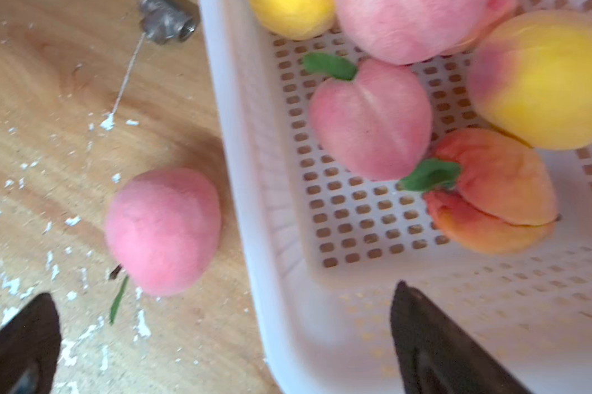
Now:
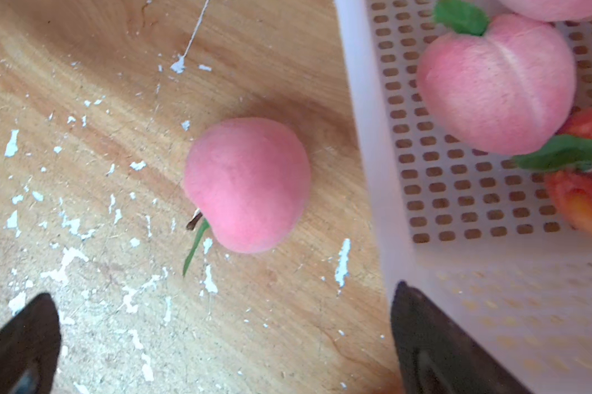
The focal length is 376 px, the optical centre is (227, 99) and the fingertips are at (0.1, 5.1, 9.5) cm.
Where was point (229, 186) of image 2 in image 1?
[136, 237]
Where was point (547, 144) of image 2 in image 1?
[417, 169]
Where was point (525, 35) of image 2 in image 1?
[381, 78]
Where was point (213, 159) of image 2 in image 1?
[124, 212]
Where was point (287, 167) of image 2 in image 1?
[190, 211]
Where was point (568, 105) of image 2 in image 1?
[427, 133]
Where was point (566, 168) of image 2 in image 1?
[435, 187]
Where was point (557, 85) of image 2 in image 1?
[410, 118]
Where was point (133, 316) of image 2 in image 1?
[71, 368]
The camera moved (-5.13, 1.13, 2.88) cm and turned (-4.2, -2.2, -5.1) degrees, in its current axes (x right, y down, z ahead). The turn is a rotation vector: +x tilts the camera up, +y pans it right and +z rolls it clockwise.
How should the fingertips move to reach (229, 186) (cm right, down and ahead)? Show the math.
Same point in image 1: (136, 237)
Lens distortion: small
With the camera's turn undone = (136, 237) rotated by (4.2, 2.2, 5.1) degrees = (143, 198)
Shift in x = 143 - 229 = -86 px
Pixels from centre = 143 - 227 = -84 px
Depth = (focal length * move right - pixels from centre * move ahead) / shift = (376 * (-5.13) - (-84) * 2.88) / (-86) = (-1928.88 - (-241.92)) / (-86) = -1686.96 / (-86) = 19.6 cm
Right of the camera: about 0.1 cm
Down from the camera: about 4.3 cm
Offset = (right, down, depth) - fingertips = (0.1, 4.3, 19.6) - (0.1, 5.1, 9.5) = (0.0, -0.8, 10.1) cm
Is that point where the fingertips would close? no
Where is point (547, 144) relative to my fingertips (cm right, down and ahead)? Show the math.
Same point in image 1: (417, 169)
Lens distortion: small
With the camera's turn undone = (417, 169) rotated by (4.2, 2.2, 5.1) degrees = (427, 159)
Shift in x = 427 - 547 = -120 px
Pixels from centre = 427 - 227 = 200 px
Depth = (focal length * move right - pixels from centre * move ahead) / shift = (376 * (-5.13) - 200 * 2.88) / (-120) = (-1928.88 - 576) / (-120) = -2504.88 / (-120) = 20.9 cm
Right of the camera = (x - centre x) * depth / focal length = (547 - 227) * 20.9 / 376 = 17.8 cm
Down from the camera = (y - centre y) * depth / focal length = (144 - 99) * 20.9 / 376 = 2.5 cm
Offset = (right, down, depth) - fingertips = (17.8, 2.5, 20.9) - (0.1, 5.1, 9.5) = (17.7, -2.6, 11.4) cm
Is that point where the fingertips would close? no
